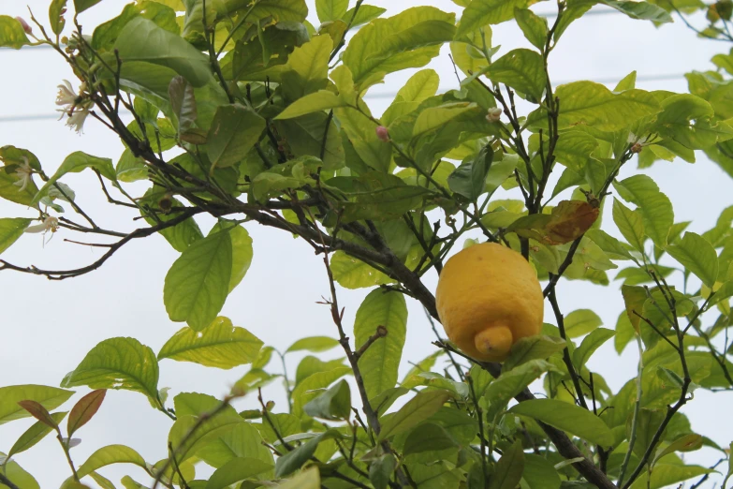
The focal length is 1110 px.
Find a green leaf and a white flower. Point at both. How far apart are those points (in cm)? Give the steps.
Green leaf: pixel (383, 346), depth ≈ 87.6 cm
White flower: pixel (73, 105), depth ≈ 73.9 cm
Offset in the image plane ≈ 27.1 cm
Depth offset = 87.6 − 73.9 = 13.7 cm
Total distance = √(offset in the image plane² + depth offset²) = √(27.1² + 13.7²) = 30.4 cm
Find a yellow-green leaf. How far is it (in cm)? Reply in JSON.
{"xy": [213, 346], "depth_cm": 95.4}
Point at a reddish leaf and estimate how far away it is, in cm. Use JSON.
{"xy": [569, 221], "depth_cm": 75.6}
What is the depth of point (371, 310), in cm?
88.2
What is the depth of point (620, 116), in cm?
77.9
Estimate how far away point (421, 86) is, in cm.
95.9
